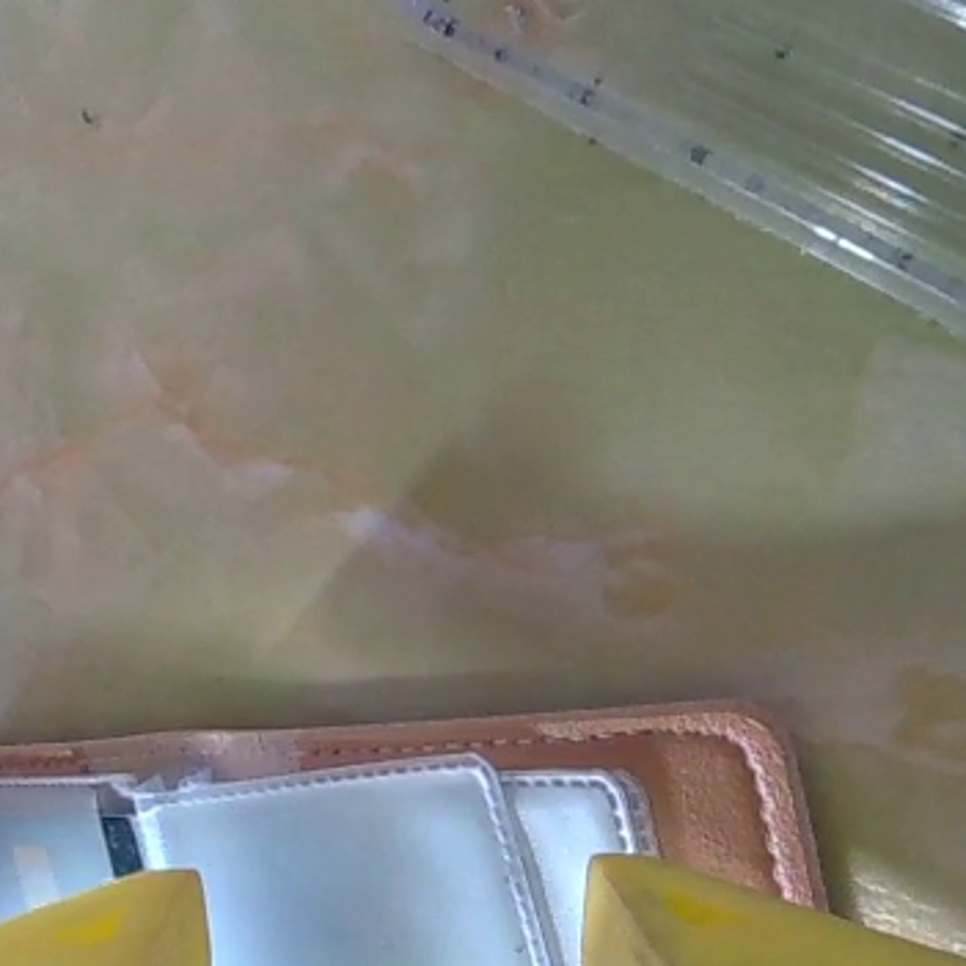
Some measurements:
Q1. up or down in the picture so the gripper points at the white sleeve pages at [339, 931]
A: up
B: down
A1. B: down

